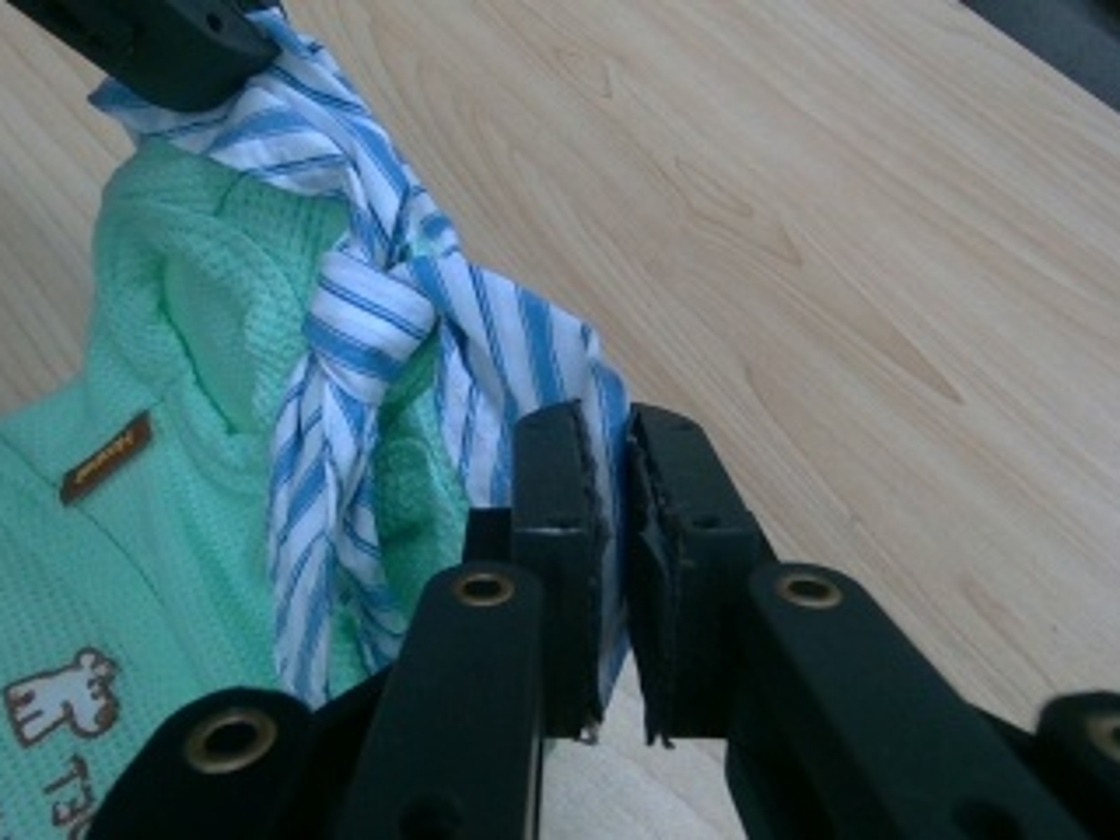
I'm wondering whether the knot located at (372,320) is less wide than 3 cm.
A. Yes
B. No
A. Yes

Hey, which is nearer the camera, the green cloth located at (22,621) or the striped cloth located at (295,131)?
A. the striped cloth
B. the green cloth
A. the striped cloth

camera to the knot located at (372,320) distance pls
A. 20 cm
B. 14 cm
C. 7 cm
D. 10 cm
D. 10 cm

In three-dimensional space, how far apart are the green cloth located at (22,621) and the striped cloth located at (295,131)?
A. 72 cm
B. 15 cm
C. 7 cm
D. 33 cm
B. 15 cm

